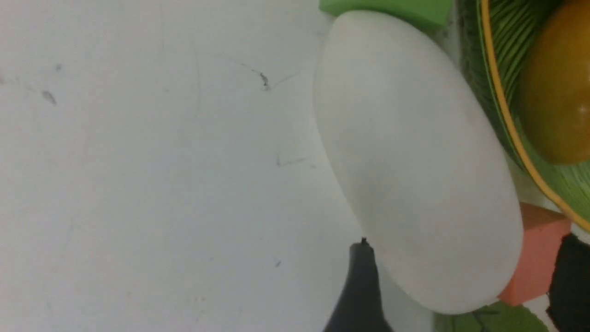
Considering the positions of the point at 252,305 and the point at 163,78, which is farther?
the point at 252,305

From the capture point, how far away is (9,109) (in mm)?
126

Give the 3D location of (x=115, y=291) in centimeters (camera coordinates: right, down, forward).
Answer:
(-6.5, 4.1, 14.6)

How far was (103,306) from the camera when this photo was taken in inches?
5.72

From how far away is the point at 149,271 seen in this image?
0.150 m

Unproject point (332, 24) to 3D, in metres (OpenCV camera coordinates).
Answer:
(0.011, -0.055, 0.154)

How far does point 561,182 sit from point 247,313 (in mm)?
163

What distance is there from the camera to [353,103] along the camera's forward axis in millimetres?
139

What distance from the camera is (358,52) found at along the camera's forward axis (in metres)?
0.139

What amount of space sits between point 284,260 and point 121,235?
0.206 feet

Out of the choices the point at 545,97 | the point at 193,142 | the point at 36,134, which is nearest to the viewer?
the point at 36,134

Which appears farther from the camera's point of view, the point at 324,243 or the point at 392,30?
the point at 324,243

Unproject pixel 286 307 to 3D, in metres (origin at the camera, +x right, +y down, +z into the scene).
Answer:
(-0.007, 0.056, 0.175)

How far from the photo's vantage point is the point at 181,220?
15.2 cm

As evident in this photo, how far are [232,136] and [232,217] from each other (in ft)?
0.101

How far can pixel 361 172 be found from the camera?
147mm

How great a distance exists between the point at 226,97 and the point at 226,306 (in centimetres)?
8.1

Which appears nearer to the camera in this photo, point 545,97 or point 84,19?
point 84,19

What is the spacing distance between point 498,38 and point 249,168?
0.127 meters

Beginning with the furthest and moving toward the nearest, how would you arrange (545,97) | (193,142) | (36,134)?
(545,97), (193,142), (36,134)

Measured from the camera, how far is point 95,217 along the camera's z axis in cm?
14.0

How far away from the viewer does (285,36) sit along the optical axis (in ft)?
0.523

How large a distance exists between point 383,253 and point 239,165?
66mm
